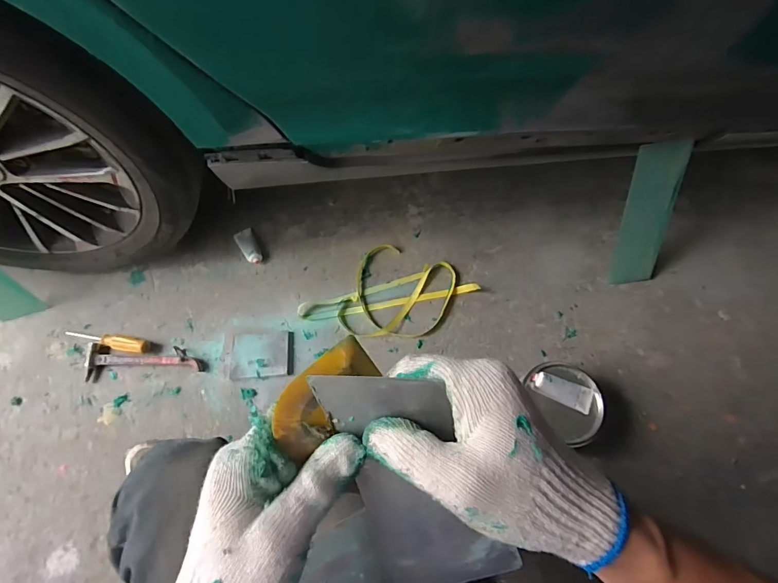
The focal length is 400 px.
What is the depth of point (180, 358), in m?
0.835
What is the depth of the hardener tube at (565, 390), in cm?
73.0
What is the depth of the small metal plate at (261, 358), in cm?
84.4
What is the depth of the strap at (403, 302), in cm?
90.5
